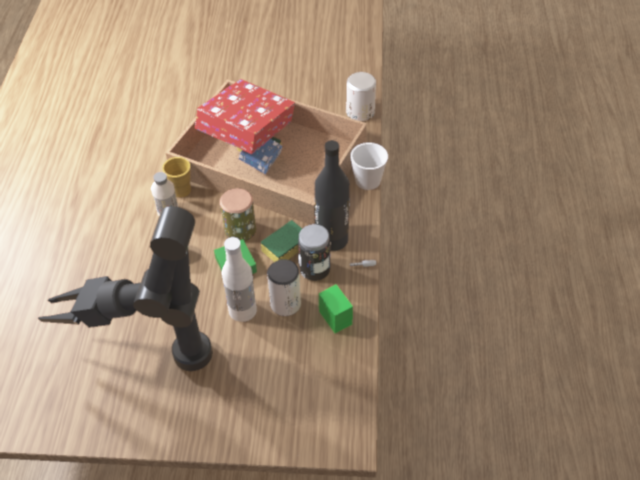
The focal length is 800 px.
I'd like the distance from the camera to the cup at [370, 160].
(A) 1.12 m (B) 1.96 m
B
camera distance: the sponge at [282, 242] less than point [457, 1]?
(A) Yes (B) No
A
Point [175, 144] and the cup at [370, 160]: distance?
(A) 0.48 m (B) 0.96 m (C) 1.92 m (D) 3.85 m
A
Is the can at [361, 96] at less than 3.3 m from the camera?
(A) No (B) Yes
B
